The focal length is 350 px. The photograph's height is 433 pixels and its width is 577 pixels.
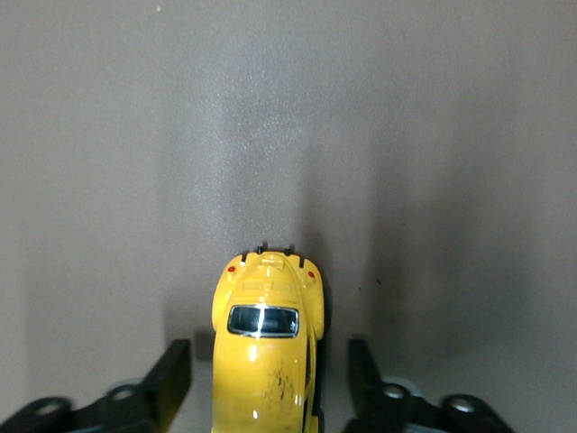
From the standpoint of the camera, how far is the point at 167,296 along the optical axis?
6.35 inches

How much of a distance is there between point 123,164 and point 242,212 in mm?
58

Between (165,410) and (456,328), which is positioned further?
(456,328)

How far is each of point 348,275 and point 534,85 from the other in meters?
0.108

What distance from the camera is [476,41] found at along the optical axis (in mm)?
139

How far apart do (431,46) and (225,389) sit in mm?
154

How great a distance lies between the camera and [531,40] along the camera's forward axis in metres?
0.137

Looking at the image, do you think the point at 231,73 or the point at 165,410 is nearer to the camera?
the point at 165,410

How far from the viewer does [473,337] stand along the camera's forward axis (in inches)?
6.02

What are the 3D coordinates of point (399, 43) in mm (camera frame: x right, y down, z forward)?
(44, -72, 141)

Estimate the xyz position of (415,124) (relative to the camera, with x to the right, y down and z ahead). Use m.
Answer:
(0.051, -0.040, 0.144)

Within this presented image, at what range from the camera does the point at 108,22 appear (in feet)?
0.489

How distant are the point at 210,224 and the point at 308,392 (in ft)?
0.264

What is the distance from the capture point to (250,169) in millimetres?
152

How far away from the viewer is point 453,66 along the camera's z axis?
0.141 meters

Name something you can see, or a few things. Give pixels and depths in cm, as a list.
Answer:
- car [266, 362]: 12.1 cm

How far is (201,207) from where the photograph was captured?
0.510 feet
